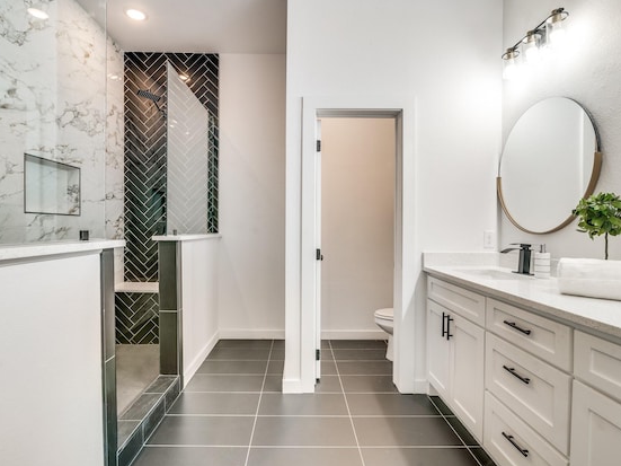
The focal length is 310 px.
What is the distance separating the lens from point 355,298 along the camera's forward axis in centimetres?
319

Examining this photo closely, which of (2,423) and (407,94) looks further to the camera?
(407,94)

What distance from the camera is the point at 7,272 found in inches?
32.6

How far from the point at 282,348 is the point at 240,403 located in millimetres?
960

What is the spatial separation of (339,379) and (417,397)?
54cm

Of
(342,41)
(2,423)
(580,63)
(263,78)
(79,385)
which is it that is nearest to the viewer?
(2,423)

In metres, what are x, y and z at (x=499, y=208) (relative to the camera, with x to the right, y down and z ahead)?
(1.33, -0.18, 2.25)

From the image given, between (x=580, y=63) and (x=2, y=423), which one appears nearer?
(x=2, y=423)

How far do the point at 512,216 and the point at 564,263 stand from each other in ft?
2.94

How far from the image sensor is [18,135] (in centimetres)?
123

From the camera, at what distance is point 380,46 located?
218 cm

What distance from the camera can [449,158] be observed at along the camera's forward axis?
223cm

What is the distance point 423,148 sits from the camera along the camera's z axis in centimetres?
222

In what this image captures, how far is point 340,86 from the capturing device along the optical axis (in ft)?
7.12

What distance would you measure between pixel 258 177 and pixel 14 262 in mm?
2407

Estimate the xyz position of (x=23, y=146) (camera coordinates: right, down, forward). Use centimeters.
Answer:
(-115, -35, 123)

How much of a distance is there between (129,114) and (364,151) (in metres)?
2.36

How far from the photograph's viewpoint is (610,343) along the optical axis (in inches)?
35.4

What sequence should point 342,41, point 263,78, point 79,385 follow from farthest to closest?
point 263,78
point 342,41
point 79,385

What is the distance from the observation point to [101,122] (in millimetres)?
1647

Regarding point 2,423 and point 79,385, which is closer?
point 2,423

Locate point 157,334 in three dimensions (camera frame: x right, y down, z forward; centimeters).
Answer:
(-134, 88, 271)

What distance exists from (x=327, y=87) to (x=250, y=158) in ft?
4.08
